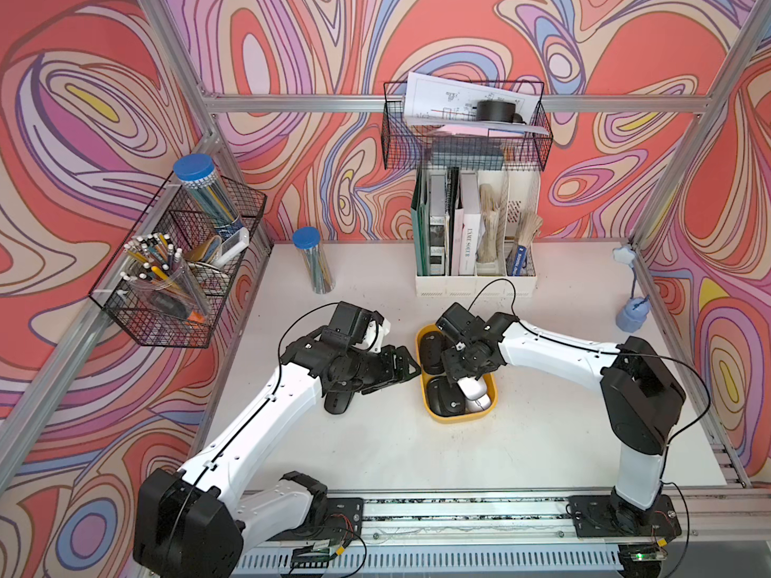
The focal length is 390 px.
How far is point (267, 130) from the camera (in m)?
0.979
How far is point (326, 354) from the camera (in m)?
0.559
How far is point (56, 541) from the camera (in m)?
0.569
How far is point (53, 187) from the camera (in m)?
0.568
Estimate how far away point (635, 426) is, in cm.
48.3
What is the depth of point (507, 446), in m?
0.840
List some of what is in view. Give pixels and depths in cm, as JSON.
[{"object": "white papers in basket", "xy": [427, 98], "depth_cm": 86.9}, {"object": "clear pen holder cup", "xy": [152, 262], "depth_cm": 61.2}, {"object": "green folder", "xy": [420, 211], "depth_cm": 88.3}, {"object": "black tape roll", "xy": [487, 111], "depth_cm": 84.0}, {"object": "blue lid tube in basket", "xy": [197, 173], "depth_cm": 70.6}]
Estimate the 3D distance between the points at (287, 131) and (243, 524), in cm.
85.3
